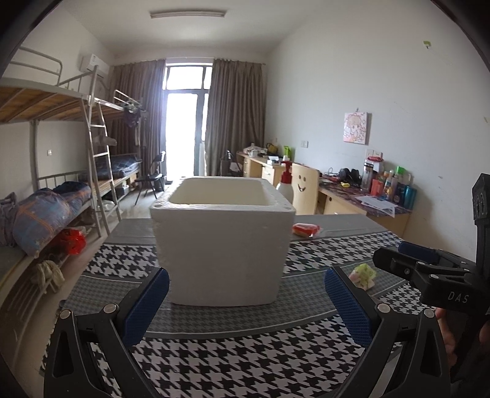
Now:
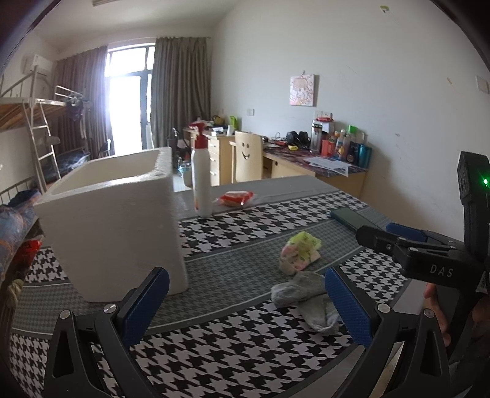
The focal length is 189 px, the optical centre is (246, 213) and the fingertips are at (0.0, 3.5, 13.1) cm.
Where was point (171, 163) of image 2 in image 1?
[284, 197]
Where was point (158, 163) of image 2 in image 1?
[274, 196]
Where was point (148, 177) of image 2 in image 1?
[279, 209]
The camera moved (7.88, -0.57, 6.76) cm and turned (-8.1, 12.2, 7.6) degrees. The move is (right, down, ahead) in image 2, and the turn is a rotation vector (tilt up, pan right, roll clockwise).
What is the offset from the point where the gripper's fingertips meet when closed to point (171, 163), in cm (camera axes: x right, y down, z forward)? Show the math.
Same point in image 1: (284, 197)
Lens distortion: too large to triangulate
Depth ≈ 19.8 cm
Right of the camera ≈ -8.5 cm
Down from the camera ≈ -5.7 cm
From the fingertips = (right, down, depth) − fingertips = (-8.5, -5.7, 19.8) − (0.0, 3.5, 13.1) = (-8.5, -9.2, 6.7) cm
Would closing now pinch that exact spot? no
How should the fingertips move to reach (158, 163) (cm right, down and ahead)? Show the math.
Same point in image 1: (274, 196)
Lens distortion: too large to triangulate
Depth ≈ 19.5 cm
Right of the camera ≈ -10.0 cm
Down from the camera ≈ -5.7 cm
From the fingertips = (right, down, depth) − fingertips = (-10.0, -5.7, 19.5) − (0.0, 3.5, 13.1) = (-10.0, -9.2, 6.4) cm
Would closing now pinch that exact spot? no
